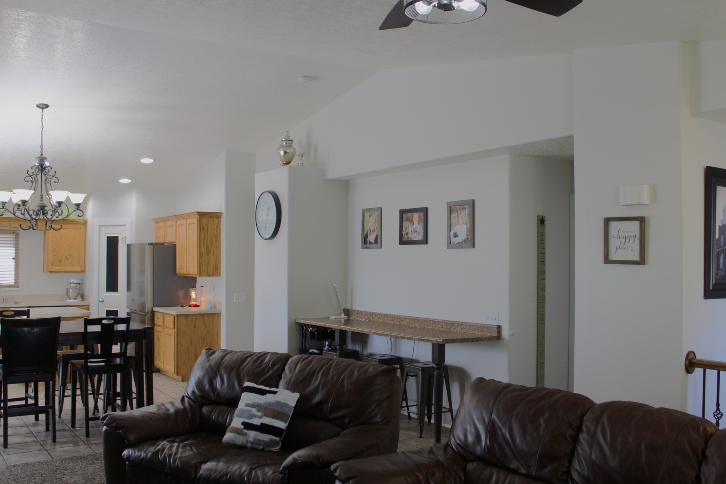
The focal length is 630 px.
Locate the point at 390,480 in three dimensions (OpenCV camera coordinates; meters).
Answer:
(0.12, 1.02, 2.71)

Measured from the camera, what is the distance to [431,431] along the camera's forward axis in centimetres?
542

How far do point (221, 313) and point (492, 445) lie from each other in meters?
5.84

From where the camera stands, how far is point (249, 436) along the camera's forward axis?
11.8 feet

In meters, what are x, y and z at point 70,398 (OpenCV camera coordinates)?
(-3.00, 1.61, 6.59)

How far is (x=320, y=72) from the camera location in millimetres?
5965

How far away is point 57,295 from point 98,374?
5.39 meters

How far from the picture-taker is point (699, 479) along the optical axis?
7.32ft

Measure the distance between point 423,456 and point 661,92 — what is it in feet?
8.53

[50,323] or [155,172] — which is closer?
[50,323]

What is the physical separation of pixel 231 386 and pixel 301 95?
3.46 meters

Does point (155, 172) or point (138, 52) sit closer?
point (138, 52)

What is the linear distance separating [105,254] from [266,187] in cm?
420

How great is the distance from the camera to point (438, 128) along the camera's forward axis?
5.41m

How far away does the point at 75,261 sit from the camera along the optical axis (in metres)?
10.4

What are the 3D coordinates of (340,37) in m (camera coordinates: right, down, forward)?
(-0.16, -1.48, 4.59)

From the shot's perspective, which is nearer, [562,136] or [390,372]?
[390,372]

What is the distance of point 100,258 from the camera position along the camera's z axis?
9.96 m

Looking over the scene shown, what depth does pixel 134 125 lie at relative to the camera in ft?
23.1

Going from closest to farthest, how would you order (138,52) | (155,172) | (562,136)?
(562,136)
(138,52)
(155,172)

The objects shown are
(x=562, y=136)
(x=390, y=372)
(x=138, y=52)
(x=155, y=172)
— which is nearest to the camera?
(x=390, y=372)

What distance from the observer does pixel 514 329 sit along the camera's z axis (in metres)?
5.10

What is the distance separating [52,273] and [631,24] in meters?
9.61
